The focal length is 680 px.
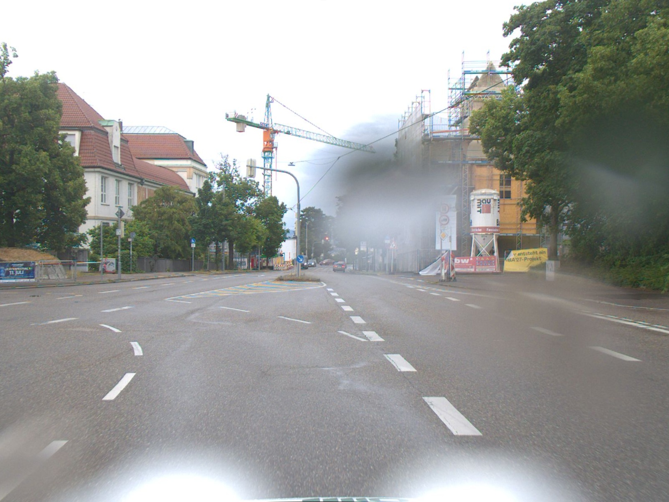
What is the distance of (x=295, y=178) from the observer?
123 feet

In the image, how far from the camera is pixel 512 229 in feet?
193

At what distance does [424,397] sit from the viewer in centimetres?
712

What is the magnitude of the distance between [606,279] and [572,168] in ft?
16.1

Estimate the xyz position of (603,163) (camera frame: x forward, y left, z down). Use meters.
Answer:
(23.07, -9.14, -2.83)

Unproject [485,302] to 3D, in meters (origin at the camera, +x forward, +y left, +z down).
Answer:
(20.60, -4.58, 1.48)

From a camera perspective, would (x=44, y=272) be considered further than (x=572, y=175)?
Yes

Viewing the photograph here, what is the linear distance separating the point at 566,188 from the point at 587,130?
5739 mm

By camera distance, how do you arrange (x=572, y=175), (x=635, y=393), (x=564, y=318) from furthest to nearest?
(x=572, y=175)
(x=564, y=318)
(x=635, y=393)

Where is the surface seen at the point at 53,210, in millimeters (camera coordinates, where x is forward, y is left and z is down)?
(44397, 18628, -2587)

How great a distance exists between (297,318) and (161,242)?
161ft

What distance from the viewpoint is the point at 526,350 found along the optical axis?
1065 centimetres

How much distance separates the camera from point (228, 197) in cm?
7485

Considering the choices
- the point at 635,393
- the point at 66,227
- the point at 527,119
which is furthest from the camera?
the point at 66,227

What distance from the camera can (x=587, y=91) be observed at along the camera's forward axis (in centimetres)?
2395

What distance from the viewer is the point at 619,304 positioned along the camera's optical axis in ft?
63.7

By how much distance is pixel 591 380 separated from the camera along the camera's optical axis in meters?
8.18

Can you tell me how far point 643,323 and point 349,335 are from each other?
6874 mm

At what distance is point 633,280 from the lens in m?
27.3

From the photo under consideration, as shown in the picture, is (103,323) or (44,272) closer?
(103,323)

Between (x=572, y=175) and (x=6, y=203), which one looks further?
(x=6, y=203)

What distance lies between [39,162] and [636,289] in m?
33.0

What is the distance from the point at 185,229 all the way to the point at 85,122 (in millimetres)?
12905
